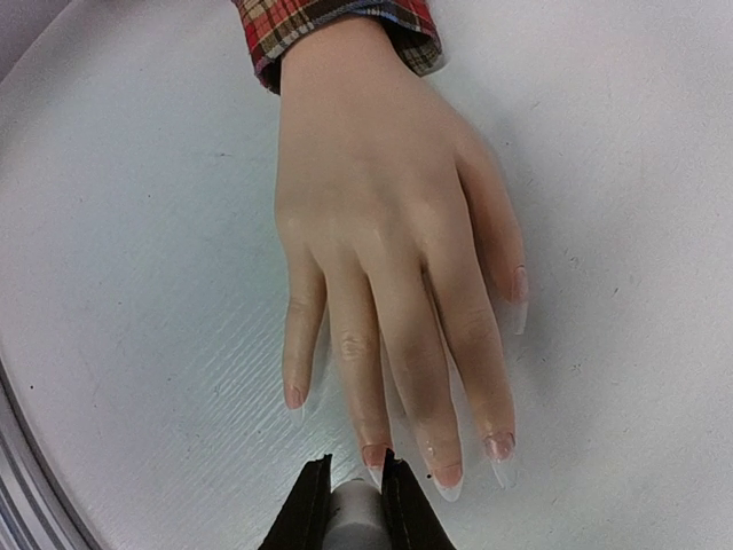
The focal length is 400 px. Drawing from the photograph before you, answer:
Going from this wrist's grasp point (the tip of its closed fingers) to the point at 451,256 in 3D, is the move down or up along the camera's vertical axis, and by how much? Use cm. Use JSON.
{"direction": "up", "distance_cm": 5.7}

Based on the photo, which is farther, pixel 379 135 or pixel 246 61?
pixel 246 61

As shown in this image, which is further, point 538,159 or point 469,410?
point 538,159

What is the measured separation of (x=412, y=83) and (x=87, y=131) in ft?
0.714

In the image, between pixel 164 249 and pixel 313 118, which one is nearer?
pixel 313 118

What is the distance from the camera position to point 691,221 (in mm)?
139

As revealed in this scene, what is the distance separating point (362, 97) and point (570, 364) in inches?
5.16

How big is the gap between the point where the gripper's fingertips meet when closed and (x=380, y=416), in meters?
0.036

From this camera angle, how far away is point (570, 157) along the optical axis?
0.155 m

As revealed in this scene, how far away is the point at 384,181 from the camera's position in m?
0.127

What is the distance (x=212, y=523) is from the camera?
5.87 inches

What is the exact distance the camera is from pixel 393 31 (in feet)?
0.529

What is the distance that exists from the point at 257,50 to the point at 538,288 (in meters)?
0.154

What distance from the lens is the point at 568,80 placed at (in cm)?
16.3

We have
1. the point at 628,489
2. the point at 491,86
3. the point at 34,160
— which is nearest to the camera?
the point at 628,489

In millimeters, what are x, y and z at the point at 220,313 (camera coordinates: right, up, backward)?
(-61, -17, -168)

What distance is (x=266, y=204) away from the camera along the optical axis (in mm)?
174

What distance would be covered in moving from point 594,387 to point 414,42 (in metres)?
0.176

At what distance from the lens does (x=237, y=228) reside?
174mm

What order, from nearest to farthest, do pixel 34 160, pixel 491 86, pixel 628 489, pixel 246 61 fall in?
pixel 628 489
pixel 491 86
pixel 246 61
pixel 34 160

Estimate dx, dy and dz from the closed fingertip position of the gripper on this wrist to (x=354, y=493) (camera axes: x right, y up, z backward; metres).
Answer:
(-0.003, 0.002, 0.014)

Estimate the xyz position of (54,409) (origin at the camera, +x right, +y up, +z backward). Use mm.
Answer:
(-179, -79, -175)

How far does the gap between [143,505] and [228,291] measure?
0.121 m

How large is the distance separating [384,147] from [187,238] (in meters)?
0.107

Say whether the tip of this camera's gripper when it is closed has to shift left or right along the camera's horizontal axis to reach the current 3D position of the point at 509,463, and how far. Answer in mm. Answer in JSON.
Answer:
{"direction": "right", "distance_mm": 57}

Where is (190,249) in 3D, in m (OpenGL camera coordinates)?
(-0.080, 0.013, -0.177)

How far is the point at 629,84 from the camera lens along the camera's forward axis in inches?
6.18
